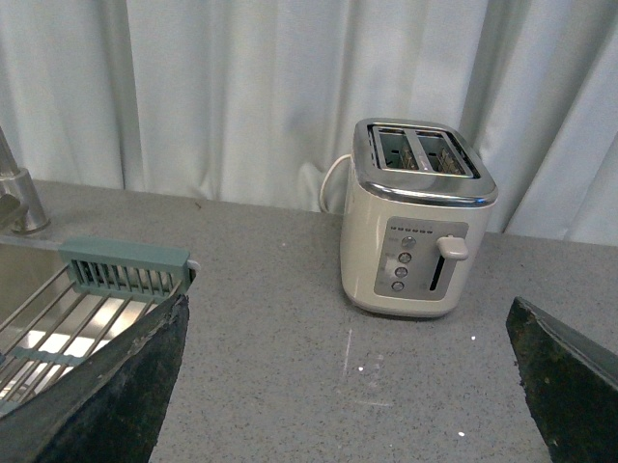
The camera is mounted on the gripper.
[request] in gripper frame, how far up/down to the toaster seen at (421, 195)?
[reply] Shift 9 centimetres down.
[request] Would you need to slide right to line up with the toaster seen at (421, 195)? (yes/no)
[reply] yes
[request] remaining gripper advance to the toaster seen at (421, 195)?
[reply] Estimated 27 centimetres.
